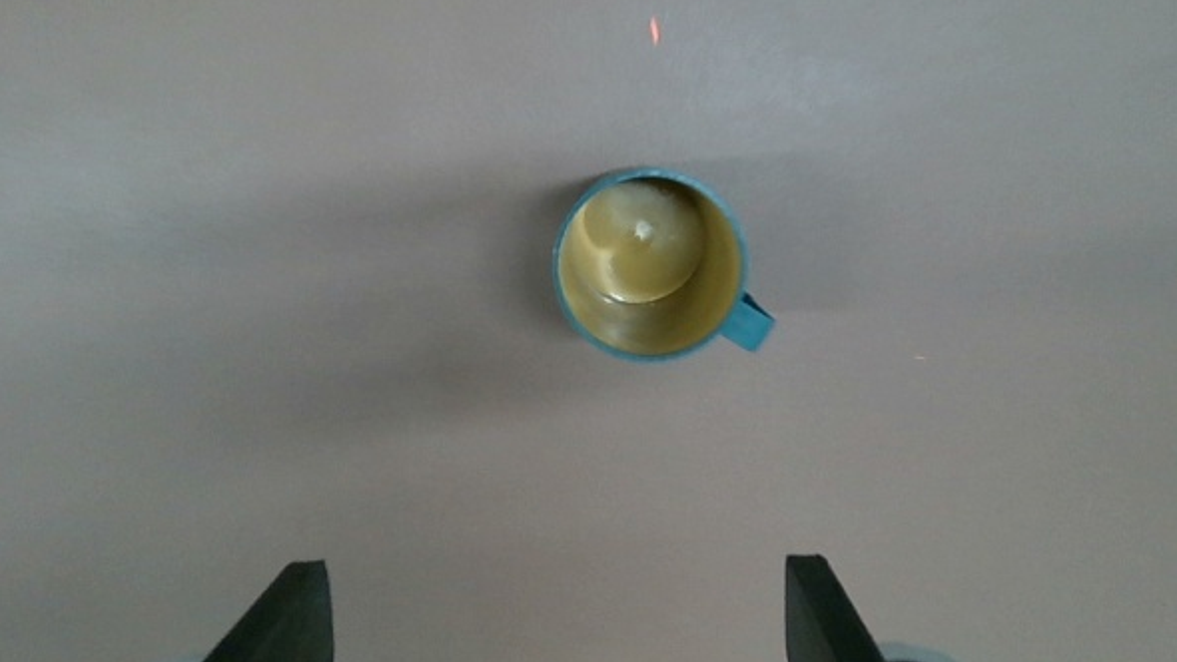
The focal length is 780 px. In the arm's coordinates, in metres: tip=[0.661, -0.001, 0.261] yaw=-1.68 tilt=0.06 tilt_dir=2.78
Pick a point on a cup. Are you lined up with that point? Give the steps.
Cup: at (651, 262)
Going straight down, the gripper lands at: (588, 340)
Gap right in the image ≈ 0.032 m
Gap up in the image ≈ 0.030 m
Image right, in the arm's axes = (cos(yaw), sin(yaw)) = (cos(-1.68), sin(-1.68)) = (-0.109, -0.994)
Image up, in the arm's axes = (-sin(yaw), cos(yaw)) = (0.994, -0.109)
Move = gap right × image right + gap up × image up = 0.032 × (-0.109, -0.994) + 0.030 × (0.994, -0.109) = (0.026, -0.035) m
Target = tip + move = (0.661, -0.001) + (0.026, -0.035) = (0.687, -0.036) m
Distance to move = √(0.026² + (-0.035)²) = 0.044 m
Lined up (within 0.02 m)? 0.044 ≥ 0.02, so no
